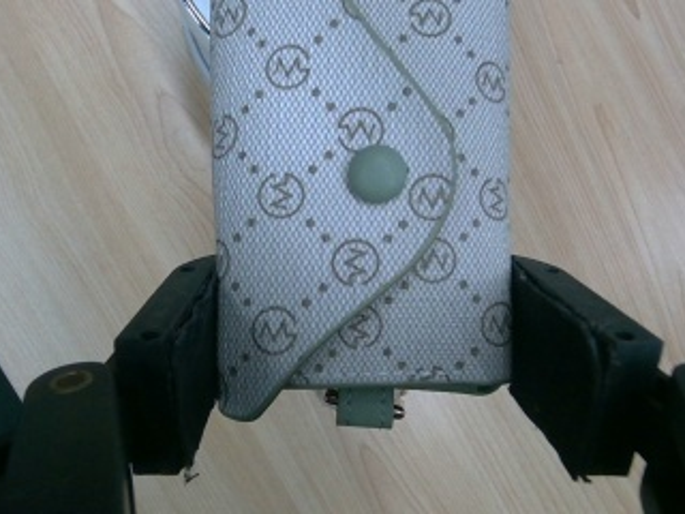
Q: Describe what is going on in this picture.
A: A gripper with two dark jaws is positioned around a light grey pouch with a repeating circled-letter pattern, green trim and a round green snap. Underneath is a pale wood-grain surface. Part of a shiny, curved object shows behind the pouch at the upper left.
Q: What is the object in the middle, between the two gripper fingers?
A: A patterned pouch
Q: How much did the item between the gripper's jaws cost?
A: The photo doesn't show a price, so I can't tell what it cost.
Q: Find the distance between the spot at pixel [570, 491] and the small key pouch at [358, 204].
A: Approx. 280 mm
Q: please estimate depth for the small key pouch at [358, 204]
A: Approx. 83 mm
